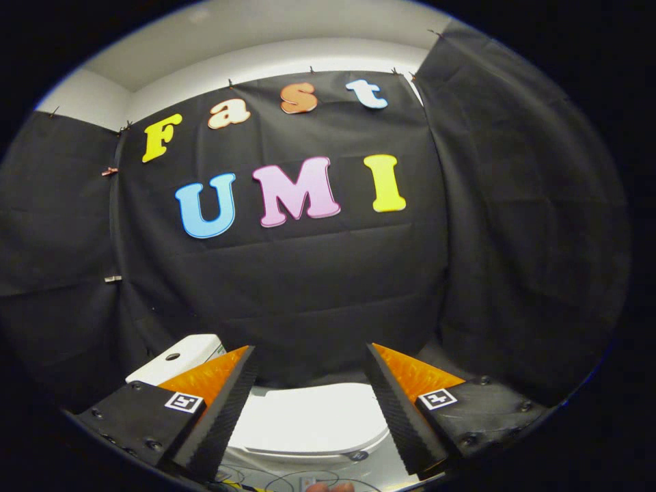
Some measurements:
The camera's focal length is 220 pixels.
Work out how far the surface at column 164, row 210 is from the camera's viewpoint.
93.5 cm
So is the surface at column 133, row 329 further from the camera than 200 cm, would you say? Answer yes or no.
no
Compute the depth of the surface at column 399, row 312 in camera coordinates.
101.3 cm
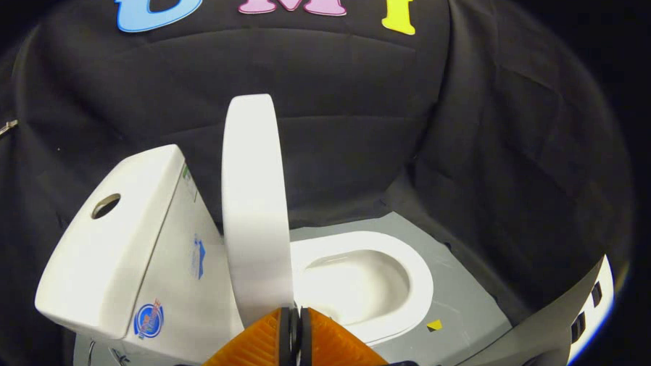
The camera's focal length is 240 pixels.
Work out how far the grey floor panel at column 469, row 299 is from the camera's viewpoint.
78.5 cm
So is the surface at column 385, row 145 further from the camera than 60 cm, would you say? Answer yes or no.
yes
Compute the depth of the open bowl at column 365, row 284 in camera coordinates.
58.9 cm
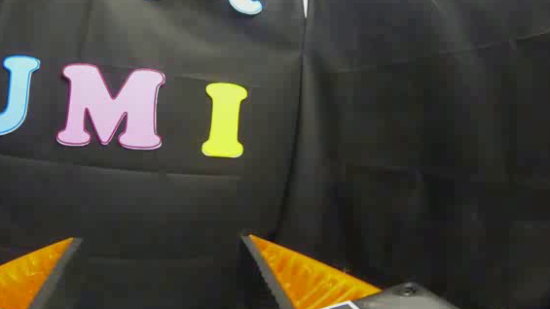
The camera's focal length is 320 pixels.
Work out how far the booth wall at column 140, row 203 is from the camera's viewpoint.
97.9 cm
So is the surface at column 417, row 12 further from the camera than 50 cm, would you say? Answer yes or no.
yes
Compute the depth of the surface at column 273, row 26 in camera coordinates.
133.7 cm
